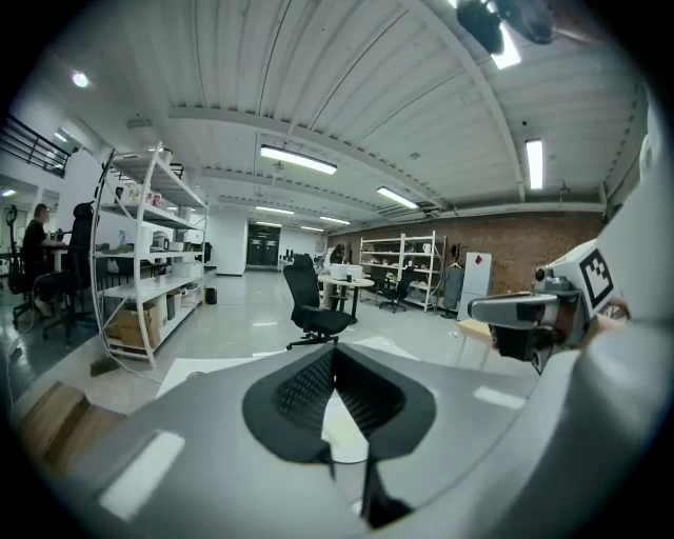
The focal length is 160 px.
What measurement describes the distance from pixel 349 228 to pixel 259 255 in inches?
119.77

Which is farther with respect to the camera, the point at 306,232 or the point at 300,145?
the point at 306,232

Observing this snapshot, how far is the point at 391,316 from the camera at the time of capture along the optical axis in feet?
9.751

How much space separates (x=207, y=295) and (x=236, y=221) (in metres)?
3.131

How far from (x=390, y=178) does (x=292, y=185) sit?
221.0cm

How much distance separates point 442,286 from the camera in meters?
3.364

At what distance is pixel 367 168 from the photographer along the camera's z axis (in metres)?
2.289

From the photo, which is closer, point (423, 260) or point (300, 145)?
point (300, 145)

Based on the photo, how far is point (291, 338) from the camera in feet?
6.284

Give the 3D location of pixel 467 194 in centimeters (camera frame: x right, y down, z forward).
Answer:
(281.4, -155.4, 263.7)

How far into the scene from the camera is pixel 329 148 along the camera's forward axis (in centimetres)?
187.0

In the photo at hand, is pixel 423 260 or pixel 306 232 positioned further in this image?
pixel 306 232

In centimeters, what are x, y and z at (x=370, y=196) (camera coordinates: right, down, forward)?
(89.5, -180.0, 379.7)

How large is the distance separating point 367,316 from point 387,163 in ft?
9.090

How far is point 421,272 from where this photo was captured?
3728 millimetres

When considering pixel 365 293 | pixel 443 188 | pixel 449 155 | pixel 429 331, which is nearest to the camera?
pixel 449 155

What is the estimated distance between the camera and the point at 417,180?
2.688 meters

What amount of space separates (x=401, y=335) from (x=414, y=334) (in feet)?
0.774

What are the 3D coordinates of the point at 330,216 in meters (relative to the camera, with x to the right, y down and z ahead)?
(-0.150, -1.594, 4.856)

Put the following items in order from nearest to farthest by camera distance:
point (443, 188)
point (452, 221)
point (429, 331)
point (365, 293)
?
point (429, 331), point (443, 188), point (452, 221), point (365, 293)

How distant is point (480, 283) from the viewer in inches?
94.65

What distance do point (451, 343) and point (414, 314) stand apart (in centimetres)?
125.6

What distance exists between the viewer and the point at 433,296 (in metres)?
3.517
